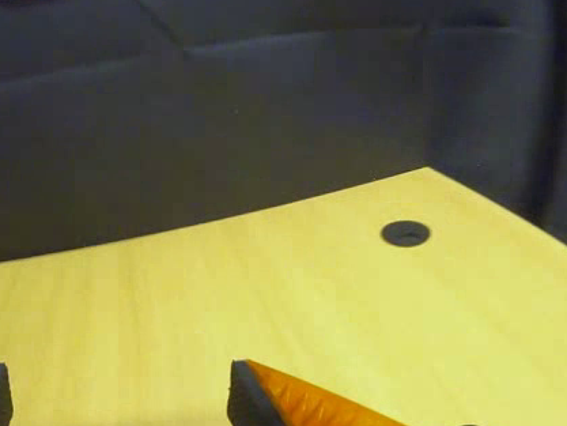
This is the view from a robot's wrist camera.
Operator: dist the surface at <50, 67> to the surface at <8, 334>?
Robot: 11.2 inches.
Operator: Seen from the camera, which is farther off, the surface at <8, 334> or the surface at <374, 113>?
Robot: The surface at <374, 113>.
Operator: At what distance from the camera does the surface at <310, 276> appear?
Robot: 15.4 inches.
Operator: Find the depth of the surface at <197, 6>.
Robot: 14.2 inches.
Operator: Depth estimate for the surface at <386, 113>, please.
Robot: 20.1 inches.
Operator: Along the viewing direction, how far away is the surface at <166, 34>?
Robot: 14.3 inches.
